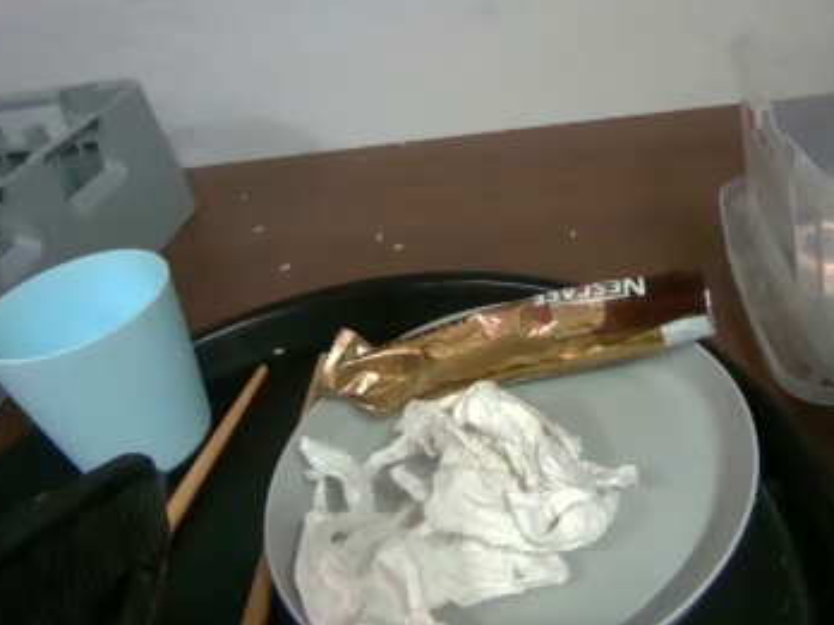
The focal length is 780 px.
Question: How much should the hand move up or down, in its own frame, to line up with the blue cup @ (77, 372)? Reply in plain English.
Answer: For the arm to point straight at the blue cup @ (77, 372), its up/down shift in the gripper's frame is 10.7 cm down.

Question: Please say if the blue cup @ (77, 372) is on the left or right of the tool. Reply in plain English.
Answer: With respect to the fingers, the blue cup @ (77, 372) is located on the left.

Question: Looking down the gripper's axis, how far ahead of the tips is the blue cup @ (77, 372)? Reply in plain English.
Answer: The gripper's remaining advance to be level with the blue cup @ (77, 372) is 17.1 cm.

